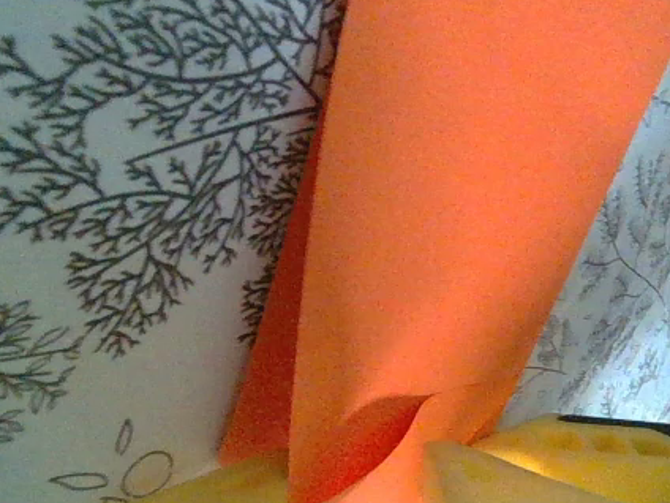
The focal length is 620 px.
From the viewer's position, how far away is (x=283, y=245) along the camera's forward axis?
0.274 feet

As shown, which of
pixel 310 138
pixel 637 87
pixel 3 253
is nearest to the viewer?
pixel 3 253

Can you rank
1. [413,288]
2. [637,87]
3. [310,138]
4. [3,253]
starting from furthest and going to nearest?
[637,87] → [413,288] → [310,138] → [3,253]

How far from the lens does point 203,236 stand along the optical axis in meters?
0.07

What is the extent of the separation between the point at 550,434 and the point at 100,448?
12.5 centimetres

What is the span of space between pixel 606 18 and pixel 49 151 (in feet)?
0.34

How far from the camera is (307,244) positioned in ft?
0.28

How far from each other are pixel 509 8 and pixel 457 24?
13mm

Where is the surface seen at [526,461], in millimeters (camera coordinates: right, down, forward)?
(49, 53, 154)

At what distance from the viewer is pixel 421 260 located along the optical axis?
104mm

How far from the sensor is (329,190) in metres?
0.08

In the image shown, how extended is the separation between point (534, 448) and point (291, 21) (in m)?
0.13

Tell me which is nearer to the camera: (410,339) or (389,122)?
(389,122)

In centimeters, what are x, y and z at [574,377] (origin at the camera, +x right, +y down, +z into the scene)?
(7.9, 4.1, 20.0)

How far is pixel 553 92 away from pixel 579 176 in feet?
0.09

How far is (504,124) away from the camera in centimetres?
10.6

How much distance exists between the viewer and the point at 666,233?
214 millimetres

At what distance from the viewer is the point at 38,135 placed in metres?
0.06

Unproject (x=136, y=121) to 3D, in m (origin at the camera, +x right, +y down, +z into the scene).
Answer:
(-0.020, -0.013, 0.062)

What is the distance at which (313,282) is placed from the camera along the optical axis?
88 mm

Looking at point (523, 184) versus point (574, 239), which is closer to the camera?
point (523, 184)

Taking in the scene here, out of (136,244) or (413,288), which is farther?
(413,288)

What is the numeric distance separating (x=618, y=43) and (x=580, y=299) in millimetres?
78
